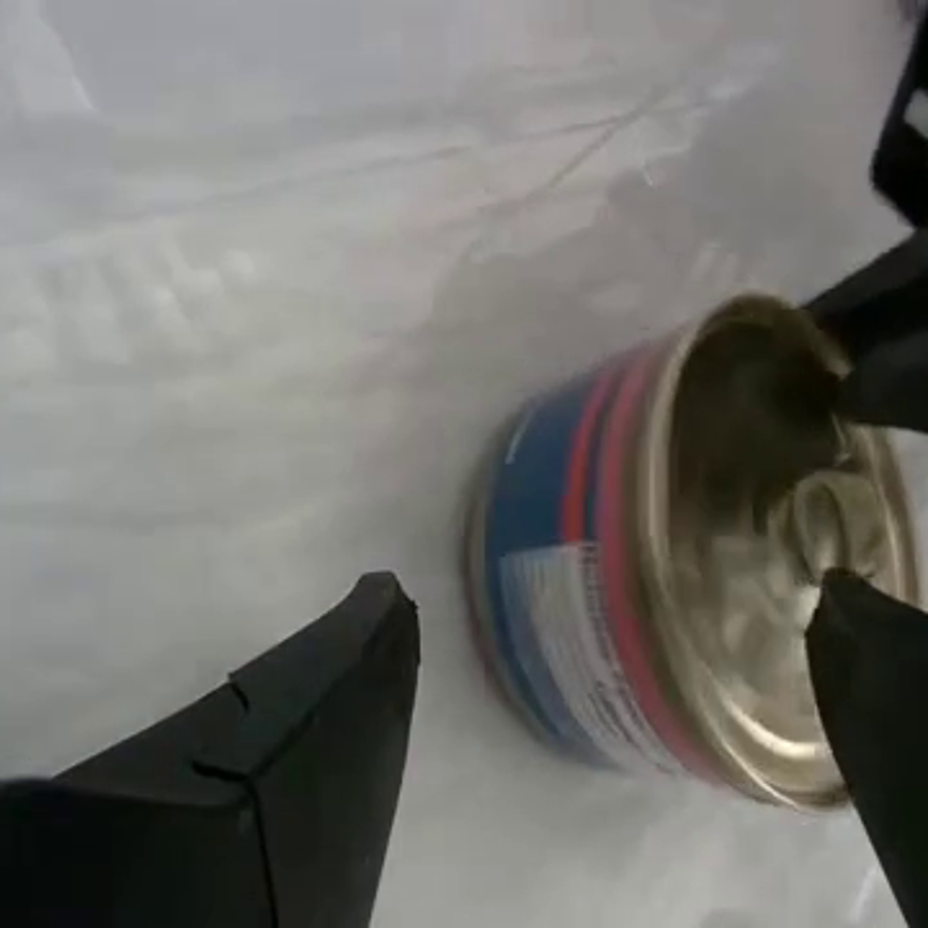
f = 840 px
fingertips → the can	2.7 centimetres
